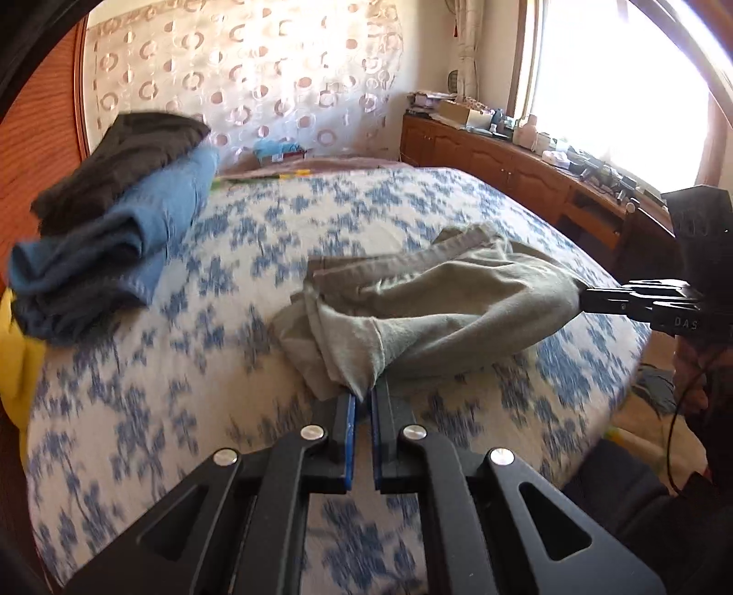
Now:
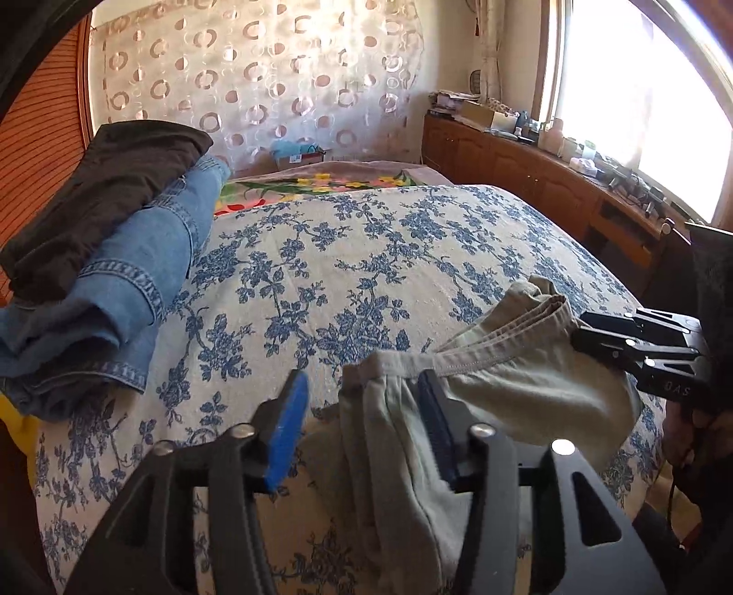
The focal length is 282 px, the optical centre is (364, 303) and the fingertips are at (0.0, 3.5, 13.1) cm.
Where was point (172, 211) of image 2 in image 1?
[183, 173]
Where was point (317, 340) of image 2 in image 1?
[291, 267]
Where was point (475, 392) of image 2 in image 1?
[411, 291]
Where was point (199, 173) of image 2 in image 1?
[201, 152]
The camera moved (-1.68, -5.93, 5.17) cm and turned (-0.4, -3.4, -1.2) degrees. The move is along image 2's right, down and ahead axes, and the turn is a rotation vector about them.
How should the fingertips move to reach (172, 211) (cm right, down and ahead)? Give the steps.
In image 1: (183, 173)
Lens distortion: too large to triangulate
Depth by eye ≈ 15.5 cm
Right of the camera ≈ -13.4 cm
Down from the camera ≈ -6.4 cm
From the fingertips = (right, down, depth) − fingertips = (-13.4, -6.4, 15.5) − (0.0, 3.5, 13.1) = (-13.4, -9.9, 2.4) cm
Between the fingers? no
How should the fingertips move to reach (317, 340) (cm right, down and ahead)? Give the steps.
In image 1: (291, 267)
Lens distortion: small
Without the rotation = (291, 267) rotated by (0.4, 3.4, 1.2) degrees = (309, 264)
Shift in y = 264 − 340 = -76 px
Pixels from centre = 264 − 303 = -39 px
Depth = (focal length × move down − pixels from centre × move ahead) / shift = (282 × (-5.93) − (-39) × 5.17) / (-76) = (-1672.26 − (-201.63)) / (-76) = -1470.63 / (-76) = 19.4 cm
Right of the camera = (x − centre x) × depth / focal length = (317 − 364) × 19.4 / 282 = -3.2 cm
Down from the camera = (y − centre y) × depth / focal length = (340 − 303) × 19.4 / 282 = 2.5 cm
From the fingertips = (right, down, depth) − fingertips = (-3.2, 2.5, 19.4) − (0.0, 3.5, 13.1) = (-3.2, -1.0, 6.3) cm
Between the fingers? no
